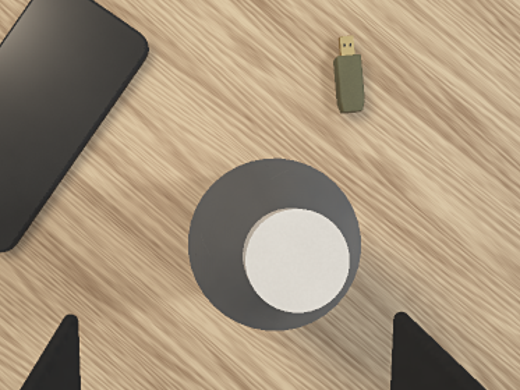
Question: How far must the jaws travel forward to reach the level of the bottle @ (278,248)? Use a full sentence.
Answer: The remaining forward travel before the fingers are even with the bottle @ (278,248) is 3.4 cm.

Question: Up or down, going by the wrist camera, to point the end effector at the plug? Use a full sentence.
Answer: For pointing at the plug, the required shift in the wrist image is up.

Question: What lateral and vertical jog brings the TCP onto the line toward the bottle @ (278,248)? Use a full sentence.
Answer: Centering the claw on the bottle @ (278,248) means moving it 1.5 cm to the right and 1.7 cm up.

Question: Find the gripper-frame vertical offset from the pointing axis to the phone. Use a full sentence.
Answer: In the tool frame, the up-or-down offset from the tool line to the phone is 5.4 cm up.

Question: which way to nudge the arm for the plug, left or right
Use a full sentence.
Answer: Aligning the TCP with the plug requires a shift to the right.

